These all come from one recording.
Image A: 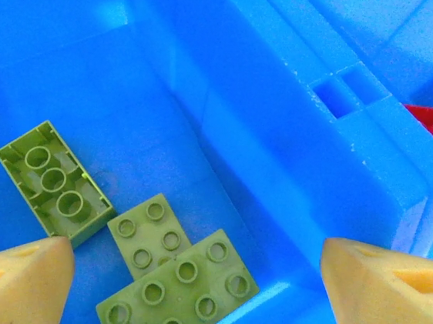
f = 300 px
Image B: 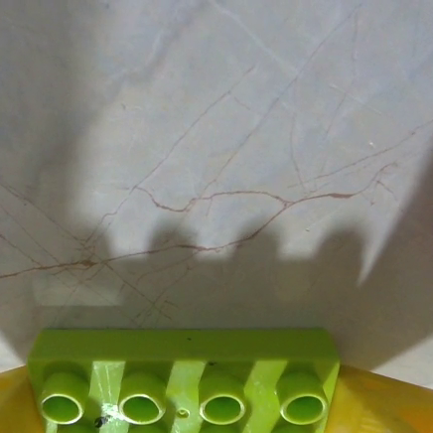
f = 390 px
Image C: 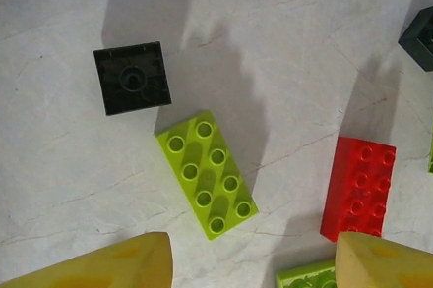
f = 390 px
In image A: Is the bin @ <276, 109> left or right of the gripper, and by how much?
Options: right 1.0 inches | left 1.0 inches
right 1.0 inches
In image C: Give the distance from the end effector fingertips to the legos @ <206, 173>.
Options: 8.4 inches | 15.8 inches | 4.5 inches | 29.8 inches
4.5 inches
